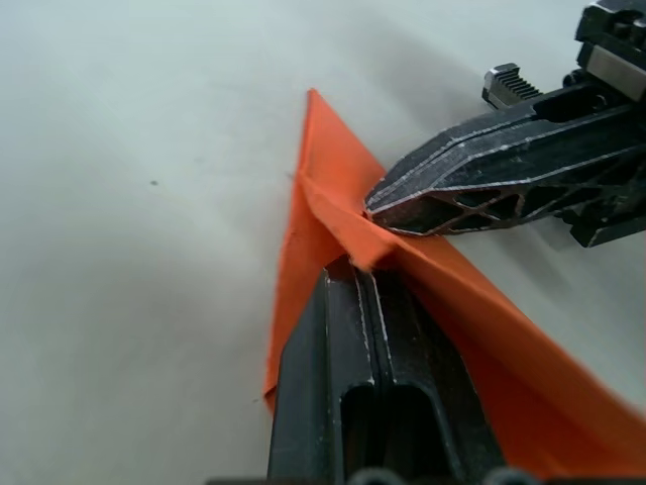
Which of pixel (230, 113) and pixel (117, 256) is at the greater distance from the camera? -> Pixel (230, 113)
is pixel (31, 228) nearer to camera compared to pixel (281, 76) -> Yep
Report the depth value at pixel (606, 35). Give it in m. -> 0.105 m
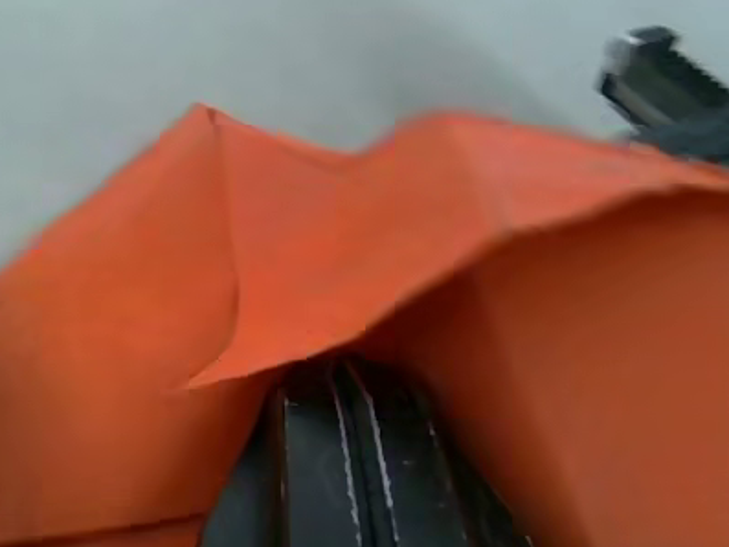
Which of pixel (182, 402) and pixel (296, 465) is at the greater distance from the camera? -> Pixel (182, 402)
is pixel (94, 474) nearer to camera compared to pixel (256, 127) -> Yep
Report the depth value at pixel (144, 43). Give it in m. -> 0.133 m
